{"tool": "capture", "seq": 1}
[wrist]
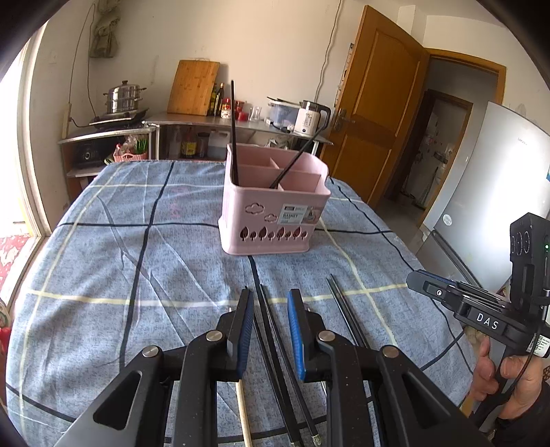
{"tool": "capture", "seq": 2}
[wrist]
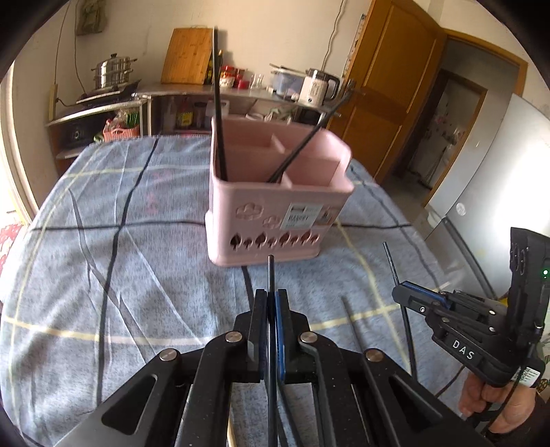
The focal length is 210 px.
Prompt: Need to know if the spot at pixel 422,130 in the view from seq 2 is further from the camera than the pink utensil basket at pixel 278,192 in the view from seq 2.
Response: yes

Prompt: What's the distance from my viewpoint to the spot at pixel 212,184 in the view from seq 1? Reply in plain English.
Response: The range from the camera to the spot at pixel 212,184 in the view from seq 1 is 46.8 centimetres.

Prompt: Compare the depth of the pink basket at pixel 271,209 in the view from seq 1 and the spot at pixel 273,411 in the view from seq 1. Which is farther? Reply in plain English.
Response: Of the pink basket at pixel 271,209 in the view from seq 1 and the spot at pixel 273,411 in the view from seq 1, the one sitting further away is the pink basket at pixel 271,209 in the view from seq 1.

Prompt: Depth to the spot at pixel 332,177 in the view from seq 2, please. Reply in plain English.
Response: The estimated depth of the spot at pixel 332,177 in the view from seq 2 from the camera is 23.9 centimetres.

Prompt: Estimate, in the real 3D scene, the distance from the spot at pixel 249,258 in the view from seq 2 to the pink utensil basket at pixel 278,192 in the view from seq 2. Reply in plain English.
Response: The distance separating the spot at pixel 249,258 in the view from seq 2 and the pink utensil basket at pixel 278,192 in the view from seq 2 is roughly 9.4 centimetres.

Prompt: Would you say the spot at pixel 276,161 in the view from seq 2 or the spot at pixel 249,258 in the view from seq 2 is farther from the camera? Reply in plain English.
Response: Of the spot at pixel 276,161 in the view from seq 2 and the spot at pixel 249,258 in the view from seq 2, the camera is farther from the spot at pixel 249,258 in the view from seq 2.

